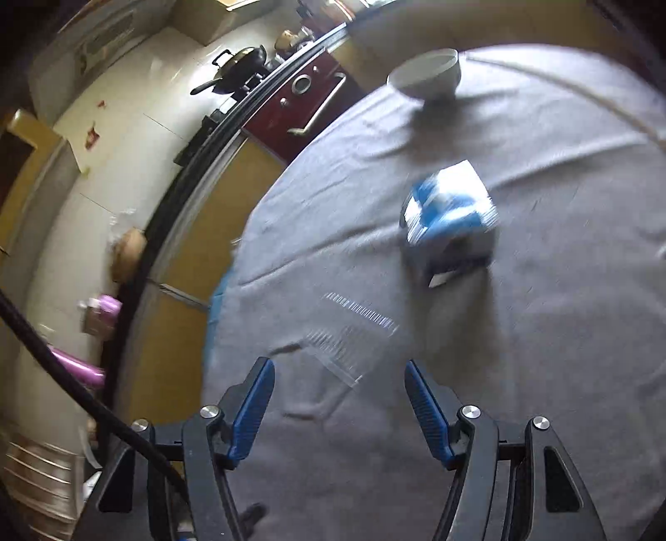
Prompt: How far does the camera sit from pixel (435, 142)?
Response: 23.7 centimetres

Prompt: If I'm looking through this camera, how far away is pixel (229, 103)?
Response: 95.3 centimetres

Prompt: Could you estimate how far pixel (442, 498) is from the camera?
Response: 11.0 centimetres

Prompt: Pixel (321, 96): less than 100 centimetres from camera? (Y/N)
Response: Y

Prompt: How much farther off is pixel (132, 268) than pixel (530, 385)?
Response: 52.2 centimetres

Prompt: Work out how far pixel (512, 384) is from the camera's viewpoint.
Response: 11.7 centimetres

